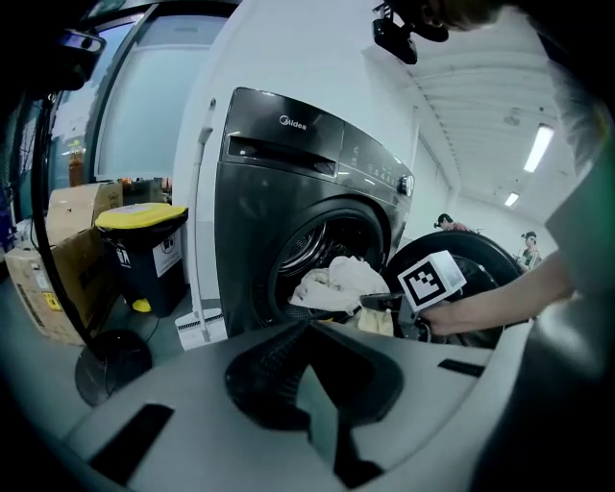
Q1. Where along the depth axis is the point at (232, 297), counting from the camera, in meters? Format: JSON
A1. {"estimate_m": 0.273}

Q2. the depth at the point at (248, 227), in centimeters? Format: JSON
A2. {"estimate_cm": 23.3}

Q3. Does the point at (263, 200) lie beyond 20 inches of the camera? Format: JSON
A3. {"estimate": false}

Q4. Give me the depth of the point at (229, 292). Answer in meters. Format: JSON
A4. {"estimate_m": 0.266}

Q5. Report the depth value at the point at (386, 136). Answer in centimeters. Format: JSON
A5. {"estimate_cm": 121.2}

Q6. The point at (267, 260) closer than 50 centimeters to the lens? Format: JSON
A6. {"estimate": true}

